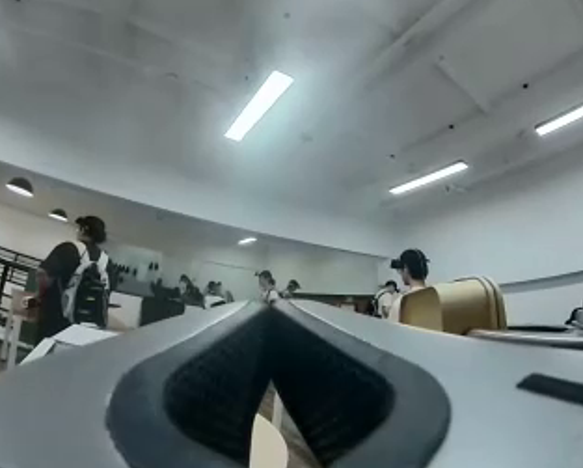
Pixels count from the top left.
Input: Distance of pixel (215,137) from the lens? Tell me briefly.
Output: Pixel (215,137) appears at a camera distance of 425.3 cm.
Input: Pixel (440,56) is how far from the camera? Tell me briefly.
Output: In camera coordinates, pixel (440,56) has a depth of 246.9 cm.
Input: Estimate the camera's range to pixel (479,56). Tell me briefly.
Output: In this image, the depth of pixel (479,56) is roughly 237.9 cm.
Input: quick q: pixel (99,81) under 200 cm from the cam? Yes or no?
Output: No
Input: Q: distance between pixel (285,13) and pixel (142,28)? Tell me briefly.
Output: The estimated distance from pixel (142,28) to pixel (285,13) is 171.6 cm.
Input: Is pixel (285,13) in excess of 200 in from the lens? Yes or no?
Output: No
